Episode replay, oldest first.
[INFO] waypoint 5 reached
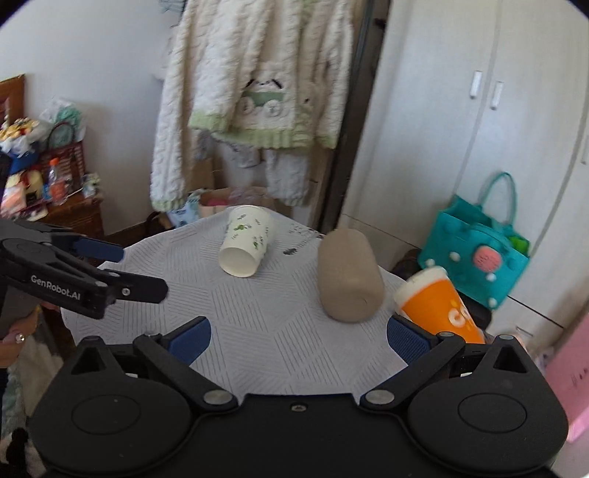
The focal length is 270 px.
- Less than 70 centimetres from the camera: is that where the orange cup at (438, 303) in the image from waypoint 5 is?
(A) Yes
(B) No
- A
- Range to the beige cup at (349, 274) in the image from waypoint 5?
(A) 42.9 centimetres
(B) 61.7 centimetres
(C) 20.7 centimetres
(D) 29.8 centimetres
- D
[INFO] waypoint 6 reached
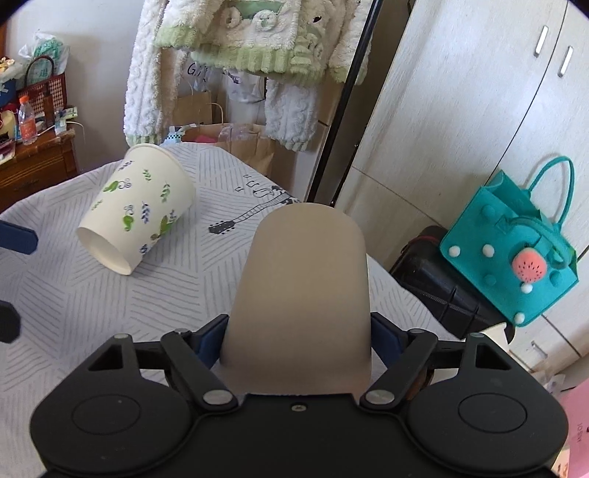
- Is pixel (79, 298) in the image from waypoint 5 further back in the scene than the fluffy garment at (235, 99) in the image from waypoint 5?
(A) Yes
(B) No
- B
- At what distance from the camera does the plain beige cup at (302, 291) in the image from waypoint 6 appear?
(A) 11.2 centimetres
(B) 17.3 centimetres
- A
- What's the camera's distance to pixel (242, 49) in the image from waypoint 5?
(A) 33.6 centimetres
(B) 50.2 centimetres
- B
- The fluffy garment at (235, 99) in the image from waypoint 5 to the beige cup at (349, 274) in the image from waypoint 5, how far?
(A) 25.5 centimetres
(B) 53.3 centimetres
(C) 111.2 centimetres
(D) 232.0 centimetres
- B
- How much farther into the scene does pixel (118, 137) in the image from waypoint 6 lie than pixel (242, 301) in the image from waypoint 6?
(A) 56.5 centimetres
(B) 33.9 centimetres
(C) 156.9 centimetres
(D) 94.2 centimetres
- D
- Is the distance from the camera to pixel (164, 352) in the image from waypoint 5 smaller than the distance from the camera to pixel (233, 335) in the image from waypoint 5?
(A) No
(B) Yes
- B
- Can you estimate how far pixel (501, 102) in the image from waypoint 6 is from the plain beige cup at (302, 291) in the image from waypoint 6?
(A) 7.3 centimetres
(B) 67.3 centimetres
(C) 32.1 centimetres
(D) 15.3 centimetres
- B
